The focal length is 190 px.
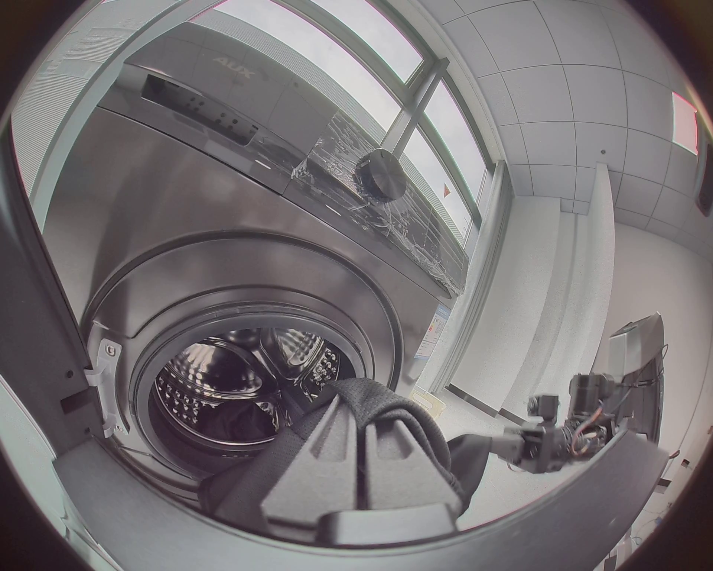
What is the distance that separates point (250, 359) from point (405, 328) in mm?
403

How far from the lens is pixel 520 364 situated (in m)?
1.560

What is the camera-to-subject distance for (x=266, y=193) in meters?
0.143

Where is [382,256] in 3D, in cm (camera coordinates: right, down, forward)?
(3.1, -3.3, 22.8)

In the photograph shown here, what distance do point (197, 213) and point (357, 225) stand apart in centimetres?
14.8

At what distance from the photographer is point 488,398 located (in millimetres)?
1680

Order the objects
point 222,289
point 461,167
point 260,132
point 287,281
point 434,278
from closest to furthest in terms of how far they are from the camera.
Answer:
point 260,132
point 222,289
point 287,281
point 434,278
point 461,167

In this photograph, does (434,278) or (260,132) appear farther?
(434,278)

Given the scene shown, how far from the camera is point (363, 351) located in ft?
0.867

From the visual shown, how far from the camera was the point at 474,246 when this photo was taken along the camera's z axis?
1.814 meters

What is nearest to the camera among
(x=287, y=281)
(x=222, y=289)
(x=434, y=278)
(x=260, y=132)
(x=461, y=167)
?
(x=260, y=132)

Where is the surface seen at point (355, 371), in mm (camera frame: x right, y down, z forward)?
(-1, 122, 258)

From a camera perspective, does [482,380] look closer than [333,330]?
No

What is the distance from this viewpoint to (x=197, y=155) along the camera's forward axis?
0.103m

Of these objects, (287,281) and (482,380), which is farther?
(482,380)

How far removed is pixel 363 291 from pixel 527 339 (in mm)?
2338

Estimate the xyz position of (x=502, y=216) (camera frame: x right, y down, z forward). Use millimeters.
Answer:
(1717, -791, 1843)

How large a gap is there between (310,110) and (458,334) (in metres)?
1.983

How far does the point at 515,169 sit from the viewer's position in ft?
5.414

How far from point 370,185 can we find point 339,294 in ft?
0.406

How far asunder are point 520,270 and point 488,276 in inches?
18.30

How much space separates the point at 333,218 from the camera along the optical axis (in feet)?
0.595

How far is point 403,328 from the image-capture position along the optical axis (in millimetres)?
292
